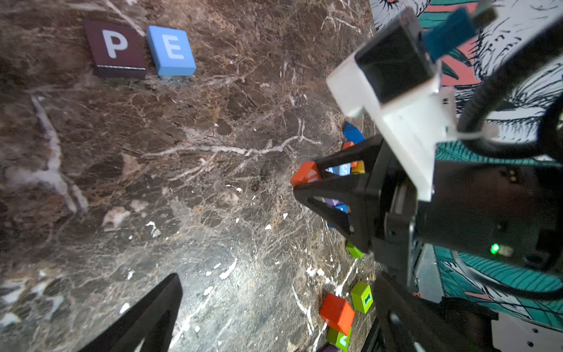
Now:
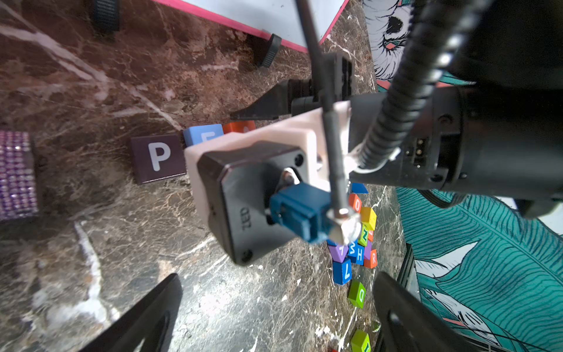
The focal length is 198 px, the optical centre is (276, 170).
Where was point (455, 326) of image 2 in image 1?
[479, 300]
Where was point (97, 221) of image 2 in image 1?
[55, 101]
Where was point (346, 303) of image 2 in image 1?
[344, 252]
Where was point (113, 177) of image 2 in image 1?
[71, 64]
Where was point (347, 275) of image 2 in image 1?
hidden
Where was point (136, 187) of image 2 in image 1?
[96, 79]
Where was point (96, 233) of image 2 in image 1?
[55, 111]
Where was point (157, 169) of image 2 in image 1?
[112, 56]
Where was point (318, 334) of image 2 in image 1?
[311, 274]
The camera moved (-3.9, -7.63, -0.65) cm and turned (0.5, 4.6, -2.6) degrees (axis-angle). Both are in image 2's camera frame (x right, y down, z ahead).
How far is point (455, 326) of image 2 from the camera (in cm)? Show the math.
In image 1: (479, 300)
Lens distortion: small, but non-square pixels can throw off triangulation
Depth by eye ≈ 62.7 cm
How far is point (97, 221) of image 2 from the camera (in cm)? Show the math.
In image 1: (55, 101)
Lens distortion: small
Corrected for the turn = (55, 101) rotated by (-0.5, -4.6, 2.6) degrees = (20, 85)
Shift in y = 85 - 221 = -136 px
Pixels from centre = 85 - 170 = -85 px
Depth = (focal length · move down - pixels from centre · move ahead) / shift = (198 · (-7.63) - (-85) · (-0.65)) / (-136) = (-1510.74 - 55.25) / (-136) = -1565.99 / (-136) = 11.5 cm
